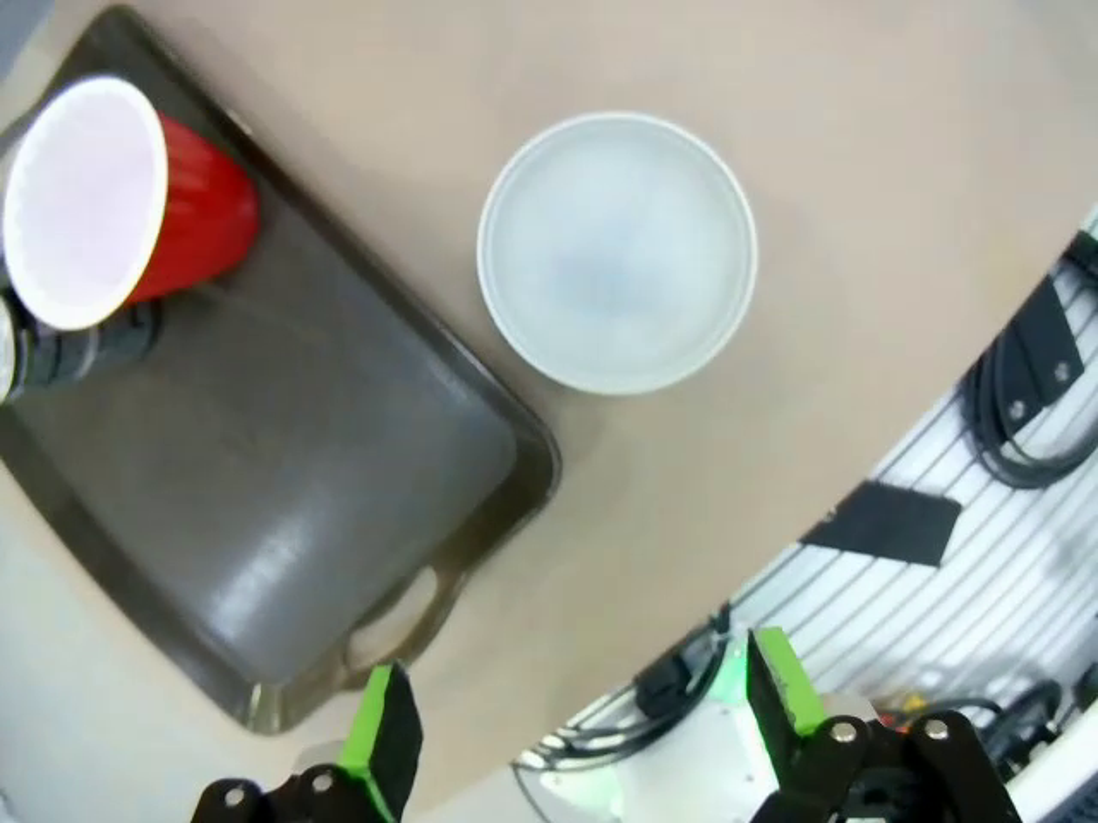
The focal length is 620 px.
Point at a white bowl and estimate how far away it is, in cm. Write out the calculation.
Location: (616, 252)
Opposite edges: (476, 254), (757, 254)
Size in pixels = 757 − 476 = 281 px
True size ≈ 12.1 cm
Distance from the camera = focal length × true size ÷ size in pixels = 620 × 12.1 ÷ 281 = 26.7 cm
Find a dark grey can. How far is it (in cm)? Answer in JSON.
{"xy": [60, 352], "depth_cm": 21.0}
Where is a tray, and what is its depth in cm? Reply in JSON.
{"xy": [259, 516], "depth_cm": 32.0}
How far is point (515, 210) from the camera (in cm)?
27.0
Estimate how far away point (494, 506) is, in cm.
31.5
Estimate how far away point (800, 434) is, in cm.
30.6
